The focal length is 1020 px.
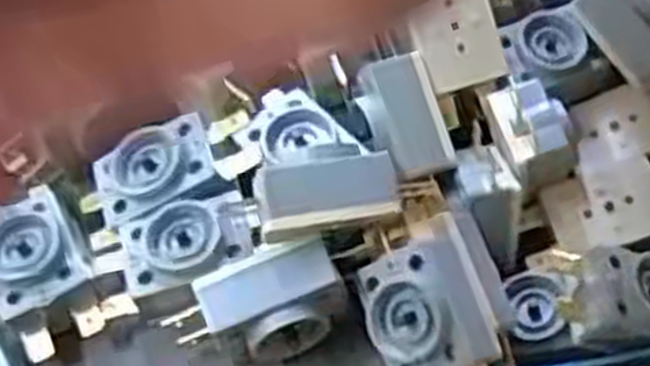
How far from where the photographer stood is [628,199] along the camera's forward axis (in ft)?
1.033

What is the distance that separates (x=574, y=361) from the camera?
0.287 m

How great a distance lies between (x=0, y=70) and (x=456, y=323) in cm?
16.2

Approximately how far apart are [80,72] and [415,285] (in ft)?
0.495

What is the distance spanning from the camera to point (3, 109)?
0.467 ft

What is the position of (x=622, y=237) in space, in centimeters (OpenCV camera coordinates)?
(9.2, 1.7, 31.1)

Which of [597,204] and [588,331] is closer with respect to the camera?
[588,331]

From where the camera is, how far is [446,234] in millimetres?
285

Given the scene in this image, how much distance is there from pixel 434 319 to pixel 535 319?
0.045 m

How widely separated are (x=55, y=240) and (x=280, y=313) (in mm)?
77

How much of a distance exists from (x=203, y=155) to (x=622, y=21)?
140mm

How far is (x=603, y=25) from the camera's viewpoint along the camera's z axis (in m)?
0.327

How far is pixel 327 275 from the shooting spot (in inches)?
10.82

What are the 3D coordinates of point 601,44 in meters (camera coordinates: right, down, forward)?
(0.090, -0.045, 0.327)

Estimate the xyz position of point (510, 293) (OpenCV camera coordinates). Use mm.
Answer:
(57, 34, 310)

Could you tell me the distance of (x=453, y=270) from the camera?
27.7 centimetres

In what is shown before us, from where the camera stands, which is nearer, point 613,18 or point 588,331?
point 588,331

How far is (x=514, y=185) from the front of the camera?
0.304m

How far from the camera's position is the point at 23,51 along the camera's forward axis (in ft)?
0.463

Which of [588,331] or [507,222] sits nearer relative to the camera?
[588,331]

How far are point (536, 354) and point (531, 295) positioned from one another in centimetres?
1.8
